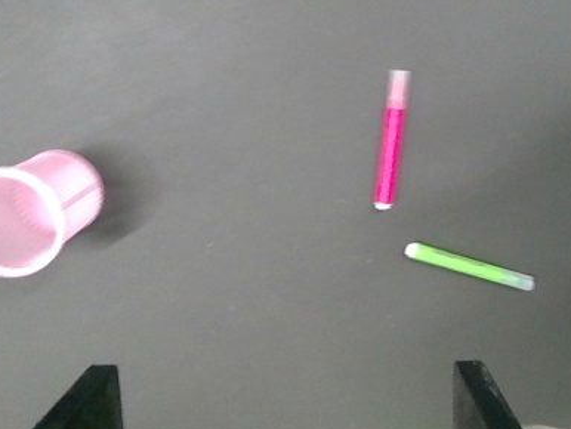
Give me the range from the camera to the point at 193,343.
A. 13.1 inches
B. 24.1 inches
B
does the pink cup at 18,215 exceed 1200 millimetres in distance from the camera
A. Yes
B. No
B
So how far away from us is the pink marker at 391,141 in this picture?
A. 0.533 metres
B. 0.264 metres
A
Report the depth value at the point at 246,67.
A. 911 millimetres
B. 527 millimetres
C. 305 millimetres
B
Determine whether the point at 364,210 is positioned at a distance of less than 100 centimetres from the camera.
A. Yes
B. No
A
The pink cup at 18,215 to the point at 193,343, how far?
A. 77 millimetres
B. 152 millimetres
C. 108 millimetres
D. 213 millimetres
D
